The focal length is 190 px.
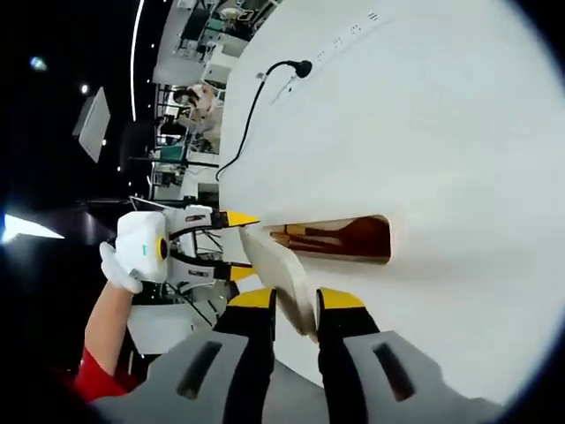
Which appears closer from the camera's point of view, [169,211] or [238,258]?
[169,211]

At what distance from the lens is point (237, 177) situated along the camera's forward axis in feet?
1.689

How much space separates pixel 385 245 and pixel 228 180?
21.26 inches

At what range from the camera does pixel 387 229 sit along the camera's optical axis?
16.0cm

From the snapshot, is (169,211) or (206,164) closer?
(169,211)

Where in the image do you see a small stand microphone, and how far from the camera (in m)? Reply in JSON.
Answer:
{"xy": [300, 67], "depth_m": 0.278}

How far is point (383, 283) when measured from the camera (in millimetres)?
172

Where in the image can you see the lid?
[281,269]

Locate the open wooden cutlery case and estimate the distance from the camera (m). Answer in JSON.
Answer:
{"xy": [341, 238], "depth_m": 0.206}

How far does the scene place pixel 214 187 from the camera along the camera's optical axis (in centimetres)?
198.3

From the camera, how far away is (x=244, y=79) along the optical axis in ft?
1.852

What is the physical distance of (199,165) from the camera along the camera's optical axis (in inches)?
70.39

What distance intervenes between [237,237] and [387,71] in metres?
0.500

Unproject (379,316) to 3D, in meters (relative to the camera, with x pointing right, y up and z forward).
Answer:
(0.100, -0.127, 0.170)

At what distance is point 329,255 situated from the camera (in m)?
0.231

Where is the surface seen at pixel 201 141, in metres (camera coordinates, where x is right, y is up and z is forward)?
(-1.328, 0.942, 2.407)

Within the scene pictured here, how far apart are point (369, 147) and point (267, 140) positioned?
0.250m

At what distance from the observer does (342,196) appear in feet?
0.740

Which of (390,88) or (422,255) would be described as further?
(390,88)

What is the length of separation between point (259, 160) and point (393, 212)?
0.317m
